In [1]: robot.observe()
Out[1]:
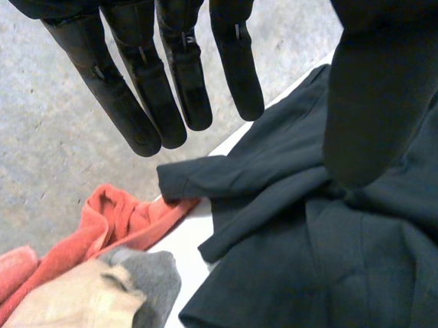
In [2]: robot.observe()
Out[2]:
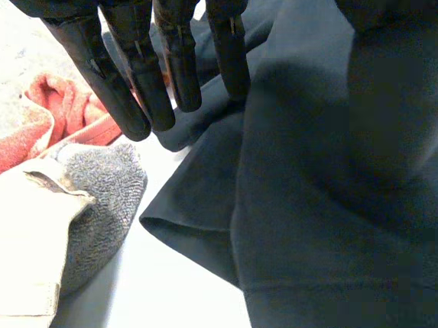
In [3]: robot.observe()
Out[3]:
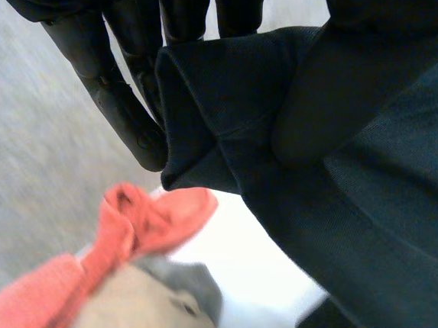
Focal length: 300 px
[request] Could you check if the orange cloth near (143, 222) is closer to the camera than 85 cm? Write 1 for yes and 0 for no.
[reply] 1
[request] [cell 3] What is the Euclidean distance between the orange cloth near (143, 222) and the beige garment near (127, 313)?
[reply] Roughly 24.2 cm.
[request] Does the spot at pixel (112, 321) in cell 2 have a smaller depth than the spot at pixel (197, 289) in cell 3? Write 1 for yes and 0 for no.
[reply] 1
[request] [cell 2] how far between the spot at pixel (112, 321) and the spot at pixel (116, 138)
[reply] Roughly 24.4 cm.
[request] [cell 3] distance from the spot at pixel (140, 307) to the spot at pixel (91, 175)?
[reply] Roughly 39.0 cm.
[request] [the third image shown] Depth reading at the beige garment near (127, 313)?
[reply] Roughly 32.9 cm.
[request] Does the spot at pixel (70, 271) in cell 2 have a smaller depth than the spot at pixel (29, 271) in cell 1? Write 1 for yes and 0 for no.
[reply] 1
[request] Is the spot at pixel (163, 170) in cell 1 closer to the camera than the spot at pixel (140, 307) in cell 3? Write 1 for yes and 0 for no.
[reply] 0
